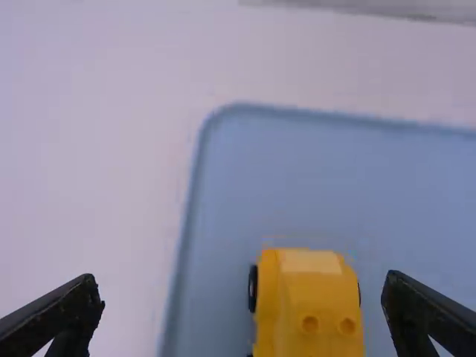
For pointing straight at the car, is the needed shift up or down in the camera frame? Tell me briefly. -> Needs to go down.
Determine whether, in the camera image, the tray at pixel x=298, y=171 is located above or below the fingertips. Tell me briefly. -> The tray at pixel x=298, y=171 appears above the fingertips in the camera image.
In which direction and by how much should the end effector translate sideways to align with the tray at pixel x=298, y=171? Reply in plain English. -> 4.5 cm to the right to line up with the tray.
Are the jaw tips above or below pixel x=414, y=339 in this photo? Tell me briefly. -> The jaw tips appear above pixel x=414, y=339 in the photo.
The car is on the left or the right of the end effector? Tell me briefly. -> Right, that's it.
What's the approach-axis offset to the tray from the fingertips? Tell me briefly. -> Looks like 13.8 cm.
